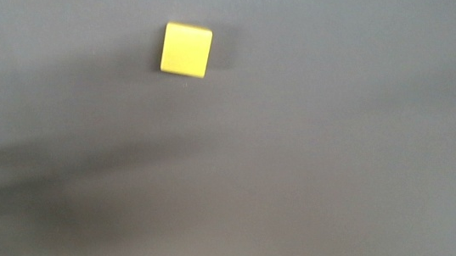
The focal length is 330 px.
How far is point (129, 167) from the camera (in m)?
0.470
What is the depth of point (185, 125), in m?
0.444
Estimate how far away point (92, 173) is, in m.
0.473
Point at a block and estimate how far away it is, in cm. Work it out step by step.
Position in the image: (186, 49)
Edge pixels: (180, 74), (190, 25)
Apparent size = sqrt((190 - 180)^2 + (74 - 25)^2) = 50 px
Actual size ≈ 5.5 cm
Distance = focal length * actual size / apparent size = 330 * 5.5 / 50 = 36.3 cm
